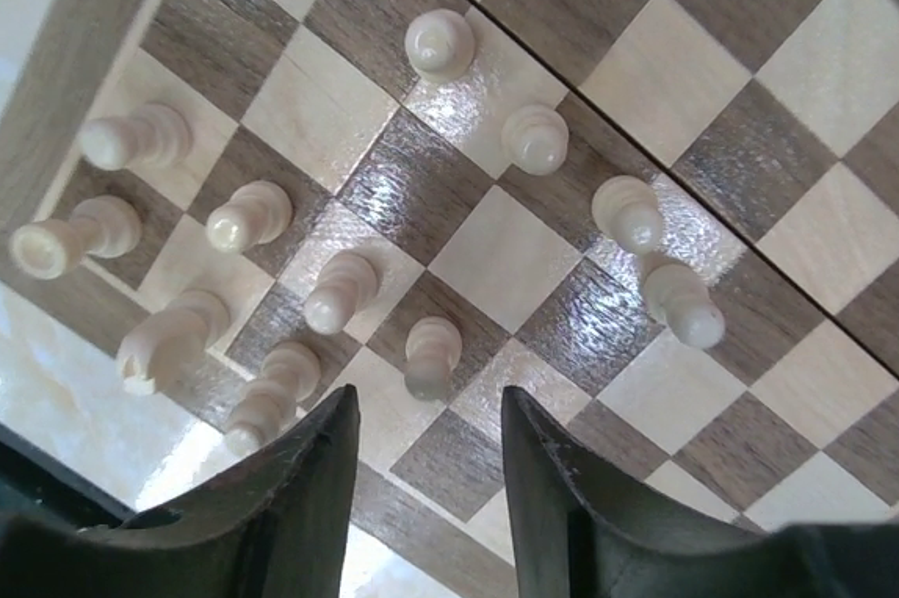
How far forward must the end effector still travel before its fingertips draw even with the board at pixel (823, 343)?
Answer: Roughly 0.020 m.
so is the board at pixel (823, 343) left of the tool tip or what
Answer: no
